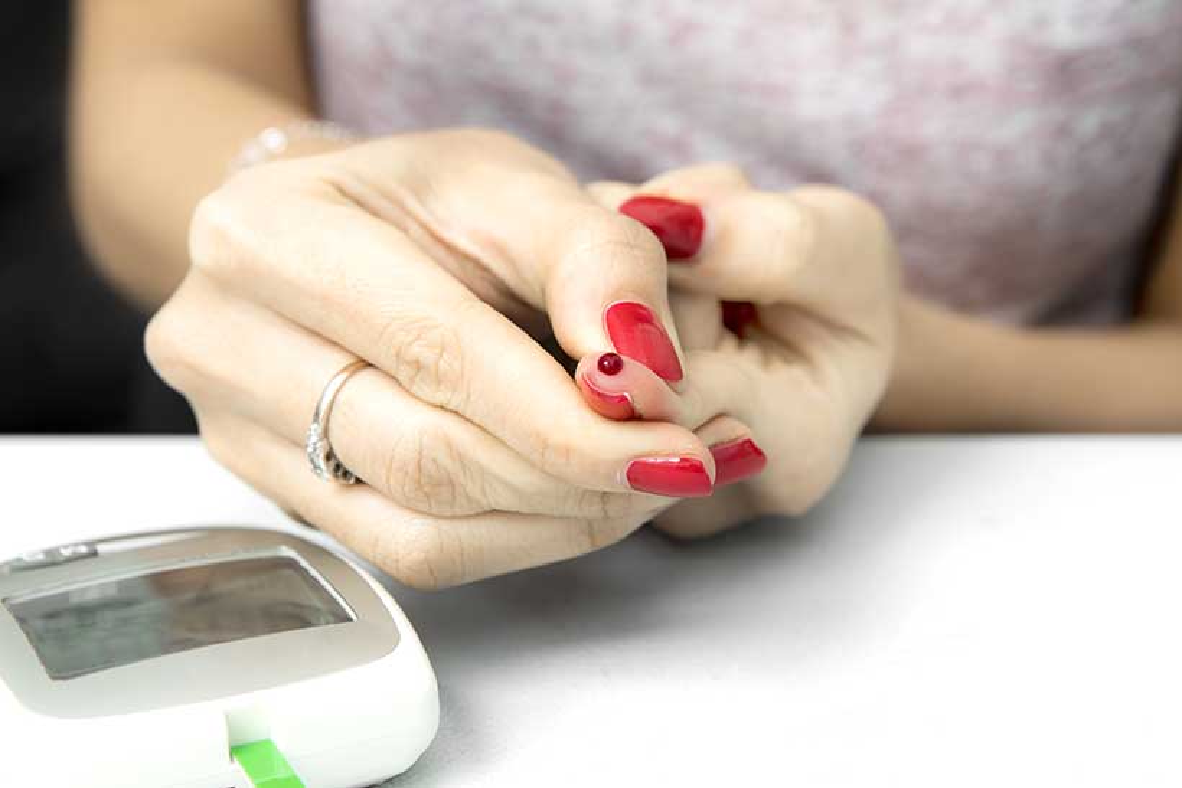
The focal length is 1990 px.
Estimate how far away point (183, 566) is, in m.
0.291
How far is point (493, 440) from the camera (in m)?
0.285
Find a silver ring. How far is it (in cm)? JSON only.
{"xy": [320, 431], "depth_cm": 29.7}
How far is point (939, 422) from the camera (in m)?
0.415
